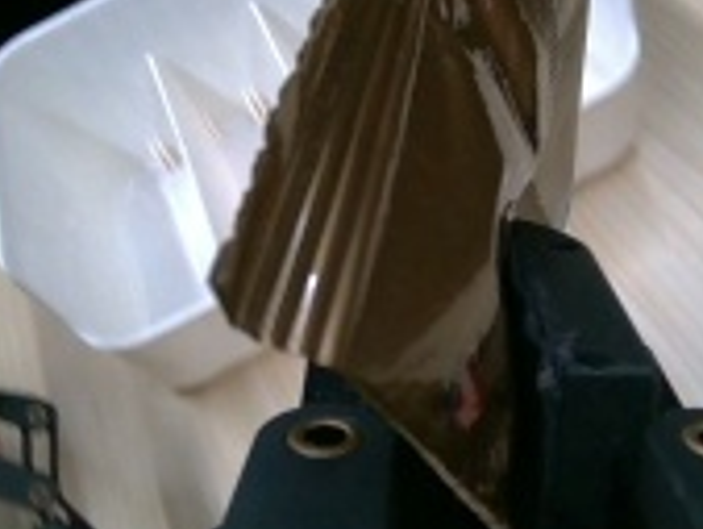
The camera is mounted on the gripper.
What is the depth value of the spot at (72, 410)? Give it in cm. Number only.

37.6

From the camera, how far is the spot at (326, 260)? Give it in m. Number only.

0.065

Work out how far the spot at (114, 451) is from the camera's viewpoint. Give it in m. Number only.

0.357

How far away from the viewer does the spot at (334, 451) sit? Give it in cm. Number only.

7.4

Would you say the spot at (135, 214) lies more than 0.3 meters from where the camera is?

yes

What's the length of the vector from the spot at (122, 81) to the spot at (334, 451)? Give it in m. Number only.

0.348

